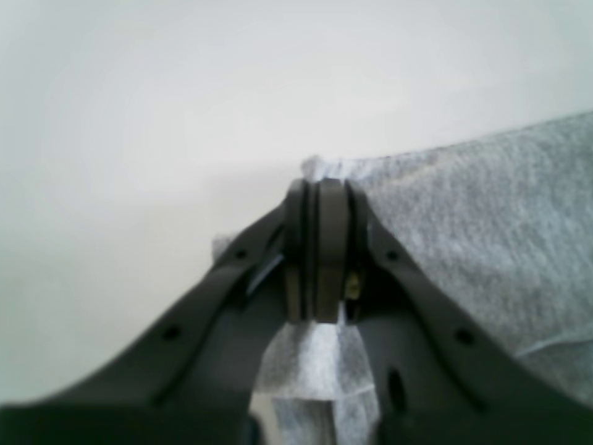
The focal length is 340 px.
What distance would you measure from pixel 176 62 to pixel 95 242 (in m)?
0.083

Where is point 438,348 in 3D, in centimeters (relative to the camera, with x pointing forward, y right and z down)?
(5.8, 2.6, 2.3)

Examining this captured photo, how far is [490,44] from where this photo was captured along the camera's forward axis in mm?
127

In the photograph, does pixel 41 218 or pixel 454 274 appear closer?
pixel 454 274

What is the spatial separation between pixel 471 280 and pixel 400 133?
0.062m

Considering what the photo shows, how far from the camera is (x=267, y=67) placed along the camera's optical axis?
0.449 feet

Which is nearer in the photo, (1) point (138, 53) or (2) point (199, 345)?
(2) point (199, 345)

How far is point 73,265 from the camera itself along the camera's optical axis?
148 millimetres

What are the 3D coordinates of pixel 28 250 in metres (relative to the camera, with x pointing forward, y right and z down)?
(0.151, -0.115, 0.012)

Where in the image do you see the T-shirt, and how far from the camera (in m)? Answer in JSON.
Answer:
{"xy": [534, 235], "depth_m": 0.124}

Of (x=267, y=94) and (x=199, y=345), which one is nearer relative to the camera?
(x=199, y=345)

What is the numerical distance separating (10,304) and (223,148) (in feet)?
0.379

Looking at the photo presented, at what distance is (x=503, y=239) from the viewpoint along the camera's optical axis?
0.122 m

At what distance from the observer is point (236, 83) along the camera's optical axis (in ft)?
0.455

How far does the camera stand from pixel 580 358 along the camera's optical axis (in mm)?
112

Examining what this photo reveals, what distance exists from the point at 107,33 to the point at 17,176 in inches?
2.83

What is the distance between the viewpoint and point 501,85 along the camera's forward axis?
5.01 inches

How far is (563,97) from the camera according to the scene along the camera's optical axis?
126mm
